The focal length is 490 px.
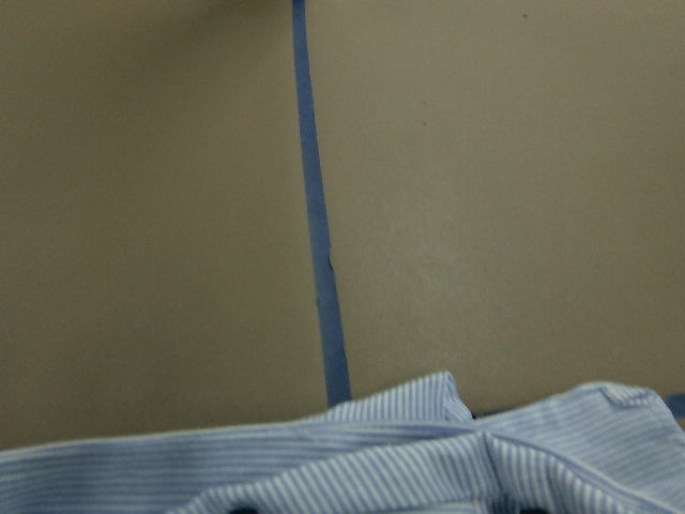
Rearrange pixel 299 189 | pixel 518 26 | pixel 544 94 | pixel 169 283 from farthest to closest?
pixel 518 26
pixel 544 94
pixel 299 189
pixel 169 283

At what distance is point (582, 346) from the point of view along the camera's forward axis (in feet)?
0.729

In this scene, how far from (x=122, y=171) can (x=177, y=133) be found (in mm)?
42

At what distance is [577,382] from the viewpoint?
211mm

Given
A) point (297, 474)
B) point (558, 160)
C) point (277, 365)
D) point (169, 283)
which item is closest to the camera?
point (297, 474)

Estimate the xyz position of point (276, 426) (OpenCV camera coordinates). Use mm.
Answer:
(-25, 64, 184)

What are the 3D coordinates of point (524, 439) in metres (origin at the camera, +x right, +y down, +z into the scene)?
(0.066, 0.067, 0.179)

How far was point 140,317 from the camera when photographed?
21.7cm

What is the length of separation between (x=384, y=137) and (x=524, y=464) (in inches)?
7.85

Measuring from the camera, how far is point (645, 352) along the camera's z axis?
22.2 centimetres

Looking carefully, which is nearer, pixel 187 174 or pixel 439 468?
pixel 439 468

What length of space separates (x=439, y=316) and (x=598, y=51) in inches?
11.25

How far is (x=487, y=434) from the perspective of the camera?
18.2cm

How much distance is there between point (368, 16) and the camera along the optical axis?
39.3 centimetres

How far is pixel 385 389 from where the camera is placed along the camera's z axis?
20.4 cm

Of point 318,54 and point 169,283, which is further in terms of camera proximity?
point 318,54

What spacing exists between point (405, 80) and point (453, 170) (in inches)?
3.59

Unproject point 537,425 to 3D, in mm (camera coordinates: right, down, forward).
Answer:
(75, 66, 192)

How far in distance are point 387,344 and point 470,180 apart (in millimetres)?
119

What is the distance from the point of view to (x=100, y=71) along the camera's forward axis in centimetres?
32.6

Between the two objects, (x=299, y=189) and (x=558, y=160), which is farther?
(x=558, y=160)

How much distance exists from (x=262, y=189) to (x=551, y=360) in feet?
0.548

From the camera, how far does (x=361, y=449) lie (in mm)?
178
